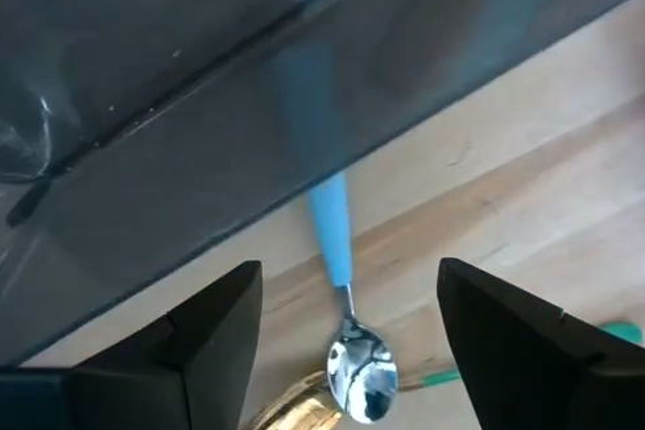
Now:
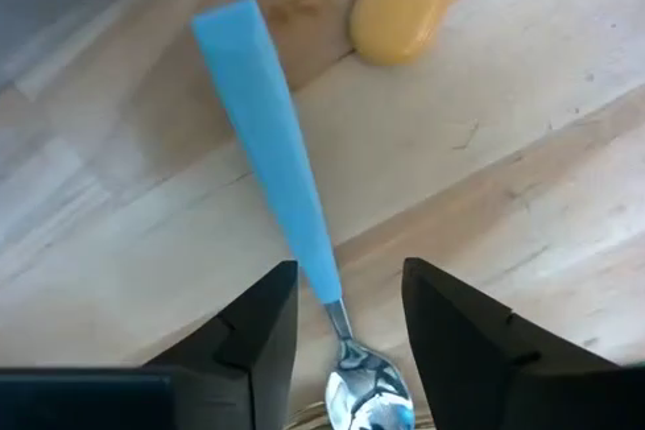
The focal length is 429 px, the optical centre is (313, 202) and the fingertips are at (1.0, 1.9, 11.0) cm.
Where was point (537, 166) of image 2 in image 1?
[505, 182]
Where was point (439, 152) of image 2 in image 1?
[438, 167]
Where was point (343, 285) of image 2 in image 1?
[354, 271]
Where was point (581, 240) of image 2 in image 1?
[532, 237]
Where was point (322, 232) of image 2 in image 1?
[344, 228]
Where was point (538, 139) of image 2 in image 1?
[509, 160]
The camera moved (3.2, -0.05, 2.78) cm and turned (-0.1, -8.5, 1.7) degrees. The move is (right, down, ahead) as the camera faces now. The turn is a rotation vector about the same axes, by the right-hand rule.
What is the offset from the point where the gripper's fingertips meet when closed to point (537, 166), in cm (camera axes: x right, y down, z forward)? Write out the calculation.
In image 1: (505, 182)
Lens distortion: small
With the camera's turn undone = (505, 182) rotated by (0.1, 8.5, -1.7) degrees = (587, 172)
Shift in x = 587 - 537 = 50 px
Pixels from centre = 587 - 313 = 274 px
Depth = (focal length × move right - pixels from centre × move ahead) / shift = (429 × 3.2 - 274 × 2.78) / 50 = (1372.8 - 761.72) / 50 = 611.08 / 50 = 12.2 cm
Right of the camera = (x - centre x) × depth / focal length = (537 - 313) × 12.2 / 429 = 6.4 cm
Down from the camera = (y - centre y) × depth / focal length = (166 - 202) × 12.2 / 429 = -1.0 cm
Offset = (right, down, depth) - fingertips = (6.4, -1.0, 12.2) - (1.0, 1.9, 11.0) = (5.4, -2.9, 1.2) cm
Would closing now pinch that exact spot? no
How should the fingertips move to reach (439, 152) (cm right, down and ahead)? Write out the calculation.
In image 1: (438, 167)
Lens distortion: small
With the camera's turn undone = (438, 167) rotated by (0.1, 8.5, -1.7) degrees = (510, 159)
Shift in x = 510 - 439 = 71 px
Pixels from centre = 510 - 313 = 197 px
Depth = (focal length × move right - pixels from centre × move ahead) / shift = (429 × 3.2 - 197 × 2.78) / 71 = (1372.8 - 547.66) / 71 = 825.14 / 71 = 11.6 cm
Right of the camera = (x - centre x) × depth / focal length = (439 - 313) × 11.6 / 429 = 3.4 cm
Down from the camera = (y - centre y) × depth / focal length = (152 - 202) × 11.6 / 429 = -1.4 cm
Offset = (right, down, depth) - fingertips = (3.4, -1.4, 11.6) - (1.0, 1.9, 11.0) = (2.4, -3.3, 0.6) cm
Would closing now pinch that exact spot? no
